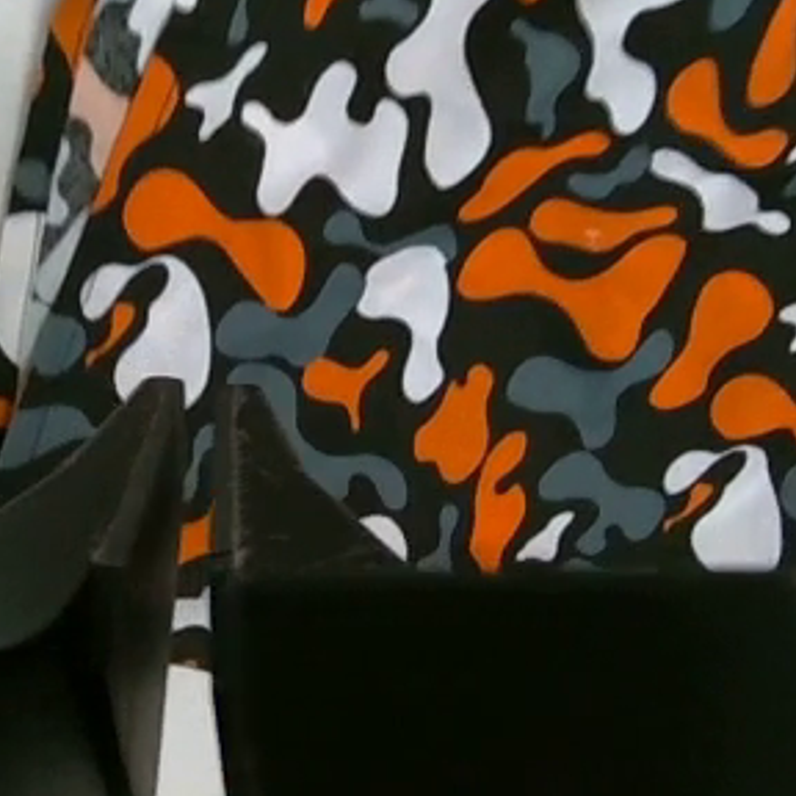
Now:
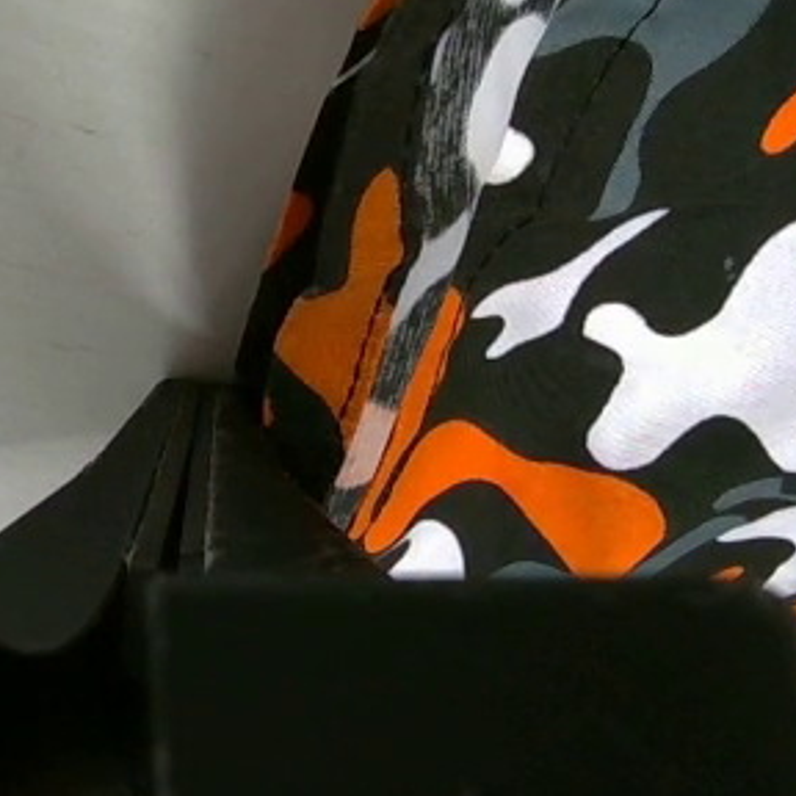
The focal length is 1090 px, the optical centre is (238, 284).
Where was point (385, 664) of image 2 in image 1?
on the gripper
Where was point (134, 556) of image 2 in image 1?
on the gripper
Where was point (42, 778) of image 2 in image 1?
on the gripper
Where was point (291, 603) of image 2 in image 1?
on the gripper
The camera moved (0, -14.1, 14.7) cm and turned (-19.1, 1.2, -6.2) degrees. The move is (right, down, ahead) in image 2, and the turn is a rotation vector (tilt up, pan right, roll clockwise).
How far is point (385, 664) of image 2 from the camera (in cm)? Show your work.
Same point in image 1: it moves with the camera, so can't triangulate
Depth ≈ 3.3 cm
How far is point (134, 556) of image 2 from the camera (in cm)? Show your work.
Same point in image 1: it moves with the camera, so can't triangulate
Depth ≈ 8.6 cm
